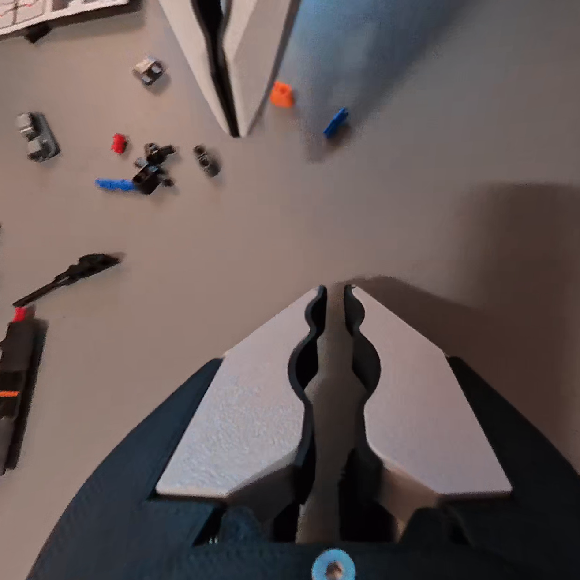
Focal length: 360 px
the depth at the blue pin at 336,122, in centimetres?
I'd estimate 18.8 cm.
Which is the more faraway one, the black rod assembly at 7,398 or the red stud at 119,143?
The red stud, by depth.
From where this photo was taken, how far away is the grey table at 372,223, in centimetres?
About 17.2 cm.
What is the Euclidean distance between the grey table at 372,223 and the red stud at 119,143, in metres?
The distance is about 0.147 m.
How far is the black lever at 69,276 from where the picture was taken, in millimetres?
Close to 197 mm.
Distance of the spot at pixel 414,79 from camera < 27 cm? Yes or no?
yes
